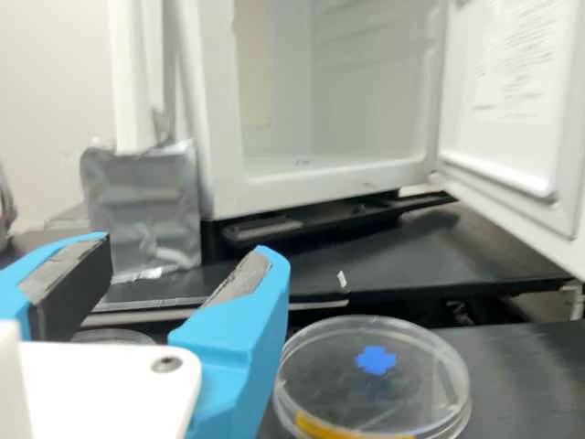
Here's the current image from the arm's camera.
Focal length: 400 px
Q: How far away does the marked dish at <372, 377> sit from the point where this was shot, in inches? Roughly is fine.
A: 8 inches
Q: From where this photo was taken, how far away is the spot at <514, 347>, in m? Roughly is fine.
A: 0.23 metres
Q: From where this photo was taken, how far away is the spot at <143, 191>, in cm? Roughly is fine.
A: 36 centimetres
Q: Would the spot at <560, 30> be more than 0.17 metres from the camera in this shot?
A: Yep
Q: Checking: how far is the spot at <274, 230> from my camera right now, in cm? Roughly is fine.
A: 40 centimetres
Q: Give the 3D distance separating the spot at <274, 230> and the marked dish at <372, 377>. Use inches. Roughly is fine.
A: 8 inches
